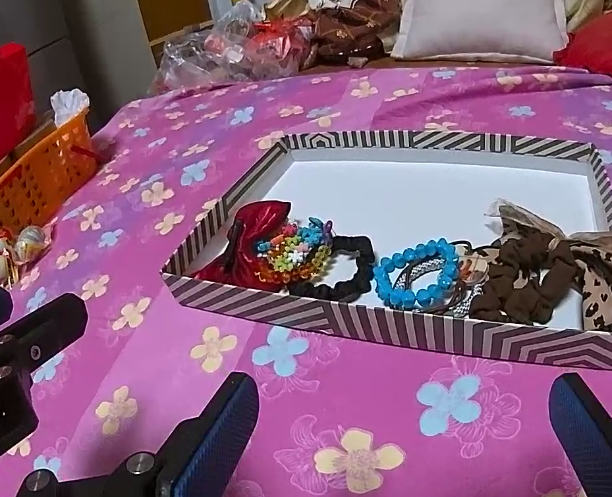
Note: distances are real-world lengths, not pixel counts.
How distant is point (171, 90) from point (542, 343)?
1000 millimetres

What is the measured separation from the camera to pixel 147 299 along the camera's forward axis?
352mm

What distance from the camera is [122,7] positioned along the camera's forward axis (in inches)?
53.32

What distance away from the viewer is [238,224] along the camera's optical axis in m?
0.341

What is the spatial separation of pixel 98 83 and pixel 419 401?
1977mm

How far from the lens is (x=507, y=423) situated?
0.596ft

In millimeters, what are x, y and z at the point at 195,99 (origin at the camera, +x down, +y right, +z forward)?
(-342, -268, 879)

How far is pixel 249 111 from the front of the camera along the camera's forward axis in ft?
2.125

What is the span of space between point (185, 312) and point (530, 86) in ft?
1.763

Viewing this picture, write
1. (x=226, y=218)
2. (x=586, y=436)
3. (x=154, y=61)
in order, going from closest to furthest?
(x=586, y=436) → (x=226, y=218) → (x=154, y=61)

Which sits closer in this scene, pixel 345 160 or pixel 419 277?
pixel 419 277

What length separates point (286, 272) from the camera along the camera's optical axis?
0.302 m

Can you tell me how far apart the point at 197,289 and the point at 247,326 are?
4.6 centimetres

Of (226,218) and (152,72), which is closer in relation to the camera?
(226,218)

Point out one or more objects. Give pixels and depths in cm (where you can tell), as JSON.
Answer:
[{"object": "leopard-print bow", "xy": [604, 297], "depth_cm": 19.1}, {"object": "blue bead bracelet", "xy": [414, 272]}, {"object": "black scrunchie", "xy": [344, 272], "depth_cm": 30.7}, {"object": "shallow striped box", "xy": [394, 326], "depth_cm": 22.7}, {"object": "multicolour bead bracelet", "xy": [295, 255]}, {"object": "orange basket", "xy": [26, 182]}]

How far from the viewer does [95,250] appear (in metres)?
0.455

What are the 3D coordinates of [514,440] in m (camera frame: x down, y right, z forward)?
(0.100, 0.104, 0.173)

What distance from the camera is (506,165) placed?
1.160 feet
